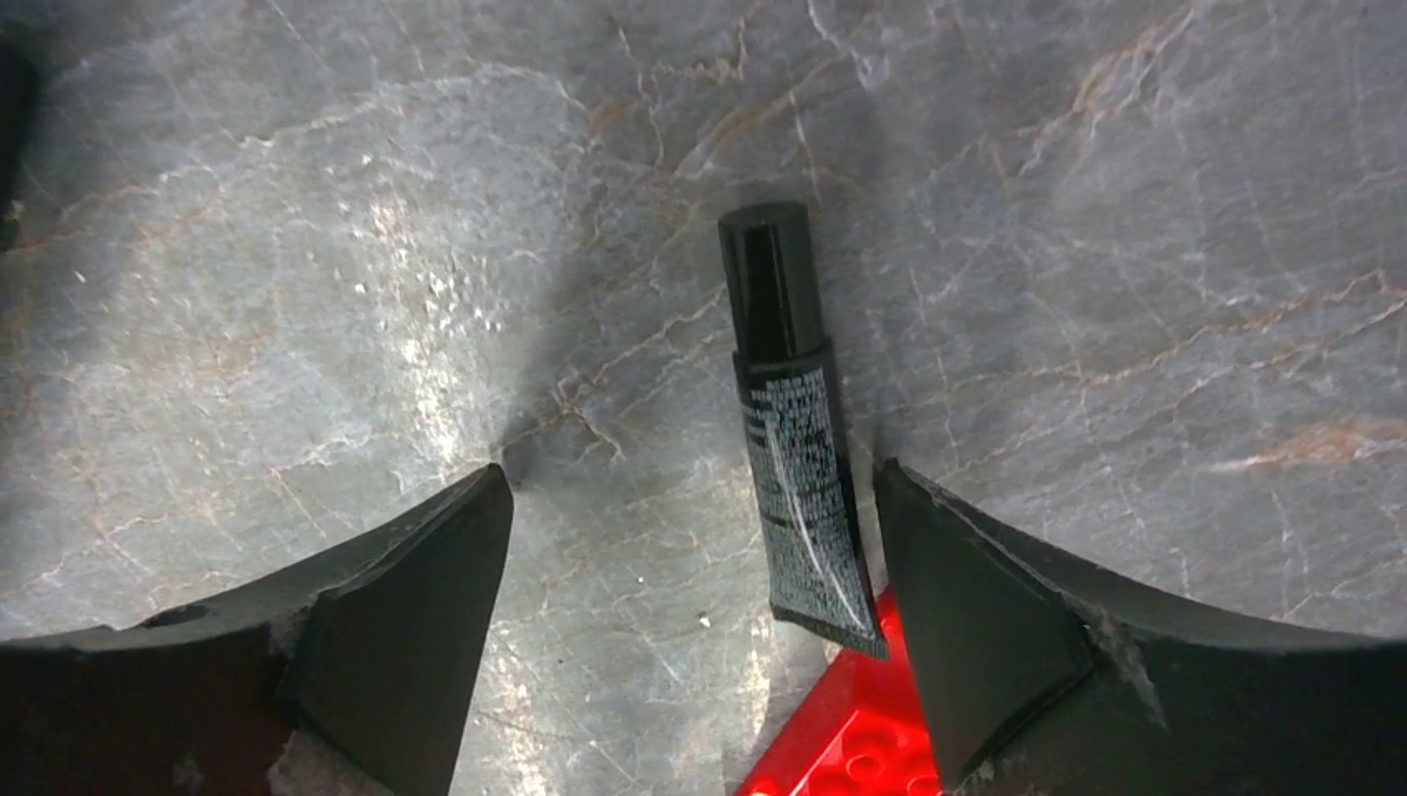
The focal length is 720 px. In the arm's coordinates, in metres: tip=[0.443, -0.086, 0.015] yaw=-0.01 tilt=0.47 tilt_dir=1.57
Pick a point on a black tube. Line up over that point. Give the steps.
Black tube: at (795, 481)
Where the gripper would land: (692, 470)
Offset right in the picture ≈ 0.019 m
Offset up in the picture ≈ 0.007 m
Picture right, in the arm's axes = (cos(yaw), sin(yaw)) = (cos(-0.01), sin(-0.01)) = (1.000, -0.010)
Picture up, in the arm's axes = (-sin(yaw), cos(yaw)) = (0.010, 1.000)
Move = offset right × picture right + offset up × picture up = 0.019 × (1.000, -0.010) + 0.007 × (0.010, 1.000) = (0.019, 0.007) m
New position = tip + move = (0.443, -0.086) + (0.019, 0.007) = (0.462, -0.079) m
Distance to move = √(0.019² + 0.007²) = 0.02025 m
Lined up before the move (within 0.02 m)? 0.02025 ≥ 0.02, so no
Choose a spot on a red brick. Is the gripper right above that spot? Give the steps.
Red brick: at (838, 730)
Where the gripper would land: (692, 470)
Offset right in the picture ≈ 0.033 m
Offset up in the picture ≈ -0.058 m
Picture right, in the arm's axes = (cos(yaw), sin(yaw)) = (cos(-0.01), sin(-0.01)) = (1.000, -0.010)
Picture up, in the arm's axes = (-sin(yaw), cos(yaw)) = (0.010, 1.000)
Move = offset right × picture right + offset up × picture up = 0.033 × (1.000, -0.010) + (-0.058) × (0.010, 1.000) = (0.032, -0.058) m
New position = tip + move = (0.443, -0.086) + (0.032, -0.058) = (0.475, -0.144) m
Distance to move = √(0.032² + (-0.058)²) = 0.066 m
Lined up (within 0.02 m)? 0.066 ≥ 0.02, so no
